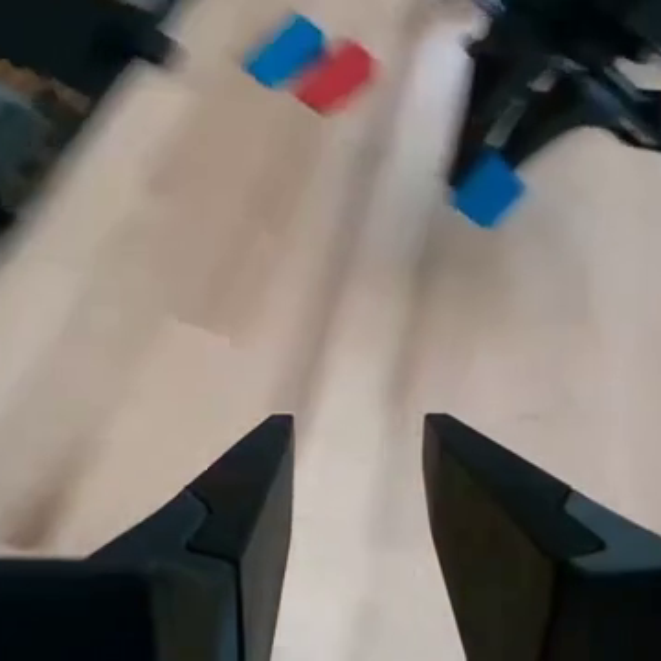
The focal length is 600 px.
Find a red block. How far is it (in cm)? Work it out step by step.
Position in the image: (338, 76)
Edges: (308, 106), (364, 50)
Apparent span = sqrt((364 - 308)^2 + (106 - 50)^2) = 79 px
Real span ≈ 6.1 cm
Distance = focal length * real span / apparent span = 600 * 6.1 / 79 = 46.3 cm
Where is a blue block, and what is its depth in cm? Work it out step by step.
Position in the image: (489, 191)
Edges: (467, 215), (510, 168)
Apparent span = sqrt((510 - 467)^2 + (215 - 168)^2) = 64 px
Real span ≈ 3.3 cm
Distance = focal length * real span / apparent span = 600 * 3.3 / 64 = 30.9 cm
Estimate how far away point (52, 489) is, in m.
0.269
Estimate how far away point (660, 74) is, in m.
0.560
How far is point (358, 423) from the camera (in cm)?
31.6
